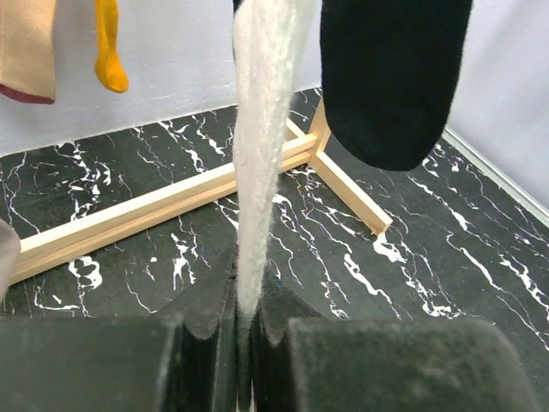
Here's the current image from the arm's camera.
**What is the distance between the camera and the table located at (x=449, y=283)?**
41.7 centimeters

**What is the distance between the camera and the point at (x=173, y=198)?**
36.6 centimeters

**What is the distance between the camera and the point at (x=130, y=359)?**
3.0 centimeters

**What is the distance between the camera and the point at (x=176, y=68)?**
45.3 centimeters

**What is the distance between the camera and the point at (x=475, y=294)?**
41.4 centimeters

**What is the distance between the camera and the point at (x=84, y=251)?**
33.9 centimeters

